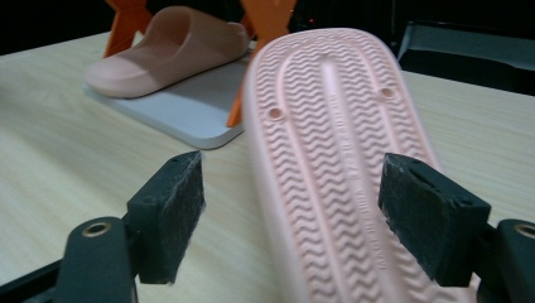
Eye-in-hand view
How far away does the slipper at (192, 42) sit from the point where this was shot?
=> About 0.359m
